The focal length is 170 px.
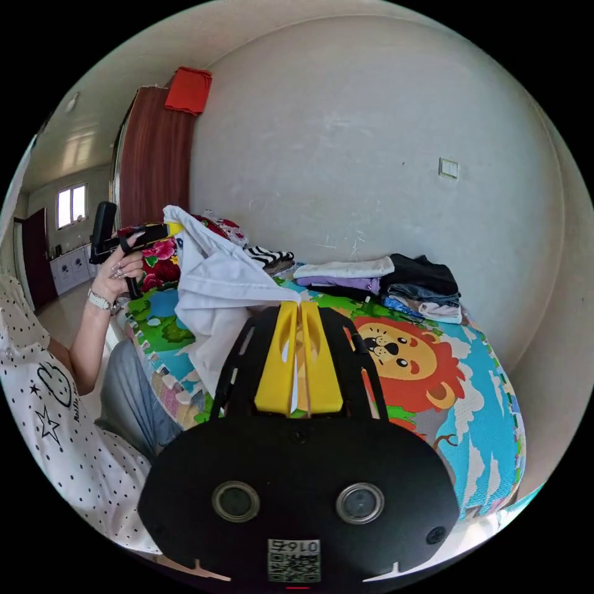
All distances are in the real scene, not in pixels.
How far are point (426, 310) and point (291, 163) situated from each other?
1166 mm

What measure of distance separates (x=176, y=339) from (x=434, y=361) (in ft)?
2.59

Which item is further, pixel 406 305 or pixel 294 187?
pixel 294 187

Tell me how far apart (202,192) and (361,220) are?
150.3 centimetres

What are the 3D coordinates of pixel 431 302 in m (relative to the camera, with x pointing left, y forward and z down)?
(-0.539, 0.590, 0.002)

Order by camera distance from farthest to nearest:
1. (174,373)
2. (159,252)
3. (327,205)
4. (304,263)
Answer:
1. (304,263)
2. (327,205)
3. (159,252)
4. (174,373)

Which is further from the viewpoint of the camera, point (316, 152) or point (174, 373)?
point (316, 152)

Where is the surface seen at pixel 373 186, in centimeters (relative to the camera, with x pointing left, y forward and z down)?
(-42.3, 81.6, -66.1)

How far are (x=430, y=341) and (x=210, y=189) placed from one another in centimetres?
192.0

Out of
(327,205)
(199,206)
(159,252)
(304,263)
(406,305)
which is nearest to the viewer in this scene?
(406,305)

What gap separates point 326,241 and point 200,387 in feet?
3.40

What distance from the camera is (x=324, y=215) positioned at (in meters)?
1.02

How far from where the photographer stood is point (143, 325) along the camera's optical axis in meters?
0.49

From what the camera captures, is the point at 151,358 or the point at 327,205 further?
the point at 327,205

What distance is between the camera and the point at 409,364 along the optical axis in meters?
0.41

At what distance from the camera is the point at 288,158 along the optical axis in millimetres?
937

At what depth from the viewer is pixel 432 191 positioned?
26.54 inches

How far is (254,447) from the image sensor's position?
0.134ft

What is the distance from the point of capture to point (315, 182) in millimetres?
946

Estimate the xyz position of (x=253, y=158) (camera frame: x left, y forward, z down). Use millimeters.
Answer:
(348, 1028, -1082)

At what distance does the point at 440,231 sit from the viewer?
0.74m

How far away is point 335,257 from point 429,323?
0.70m

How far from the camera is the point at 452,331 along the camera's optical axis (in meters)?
0.54
